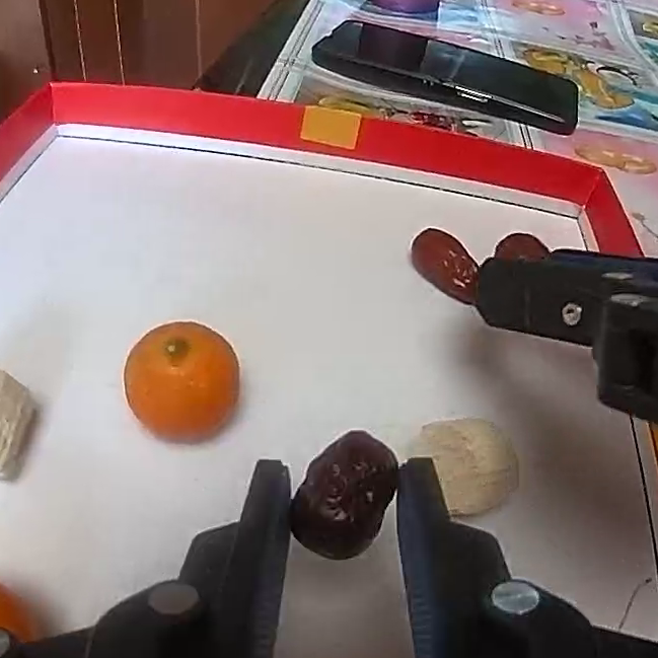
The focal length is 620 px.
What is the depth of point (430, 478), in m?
0.11
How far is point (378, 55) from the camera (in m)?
0.37
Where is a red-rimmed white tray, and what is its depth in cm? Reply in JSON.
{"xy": [116, 211], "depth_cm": 23.4}
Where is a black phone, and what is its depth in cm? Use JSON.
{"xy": [363, 51], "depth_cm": 37.2}
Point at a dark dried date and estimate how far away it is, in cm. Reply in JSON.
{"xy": [336, 513], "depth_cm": 11.2}
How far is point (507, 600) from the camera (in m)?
0.08
